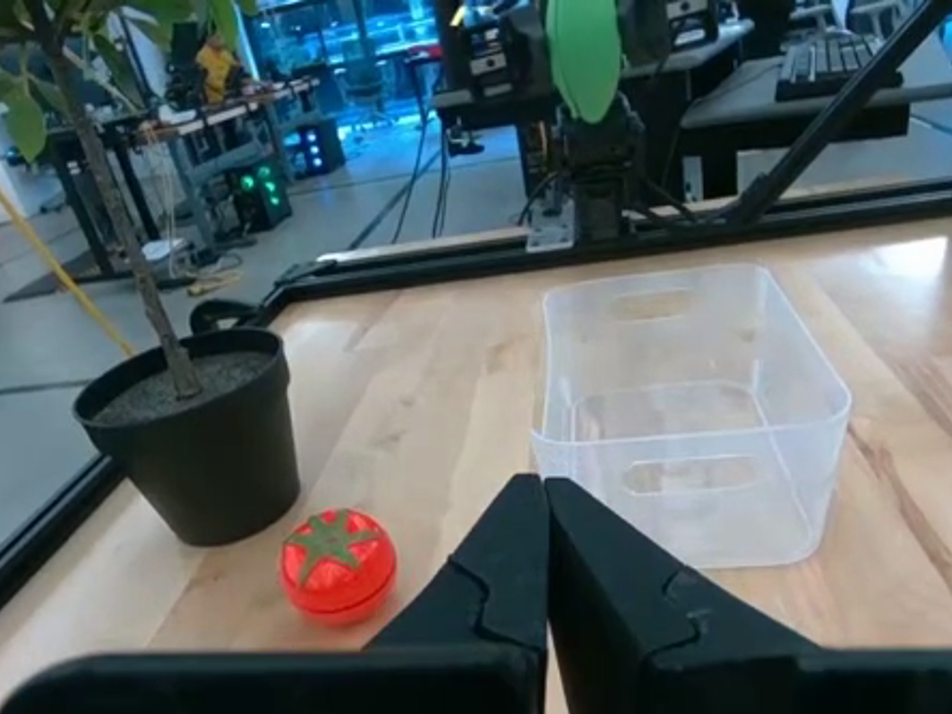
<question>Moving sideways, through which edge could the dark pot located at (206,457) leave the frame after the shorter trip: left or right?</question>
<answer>left</answer>
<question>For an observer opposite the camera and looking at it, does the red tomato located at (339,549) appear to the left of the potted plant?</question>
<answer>yes</answer>
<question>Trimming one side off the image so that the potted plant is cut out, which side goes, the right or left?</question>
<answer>left</answer>
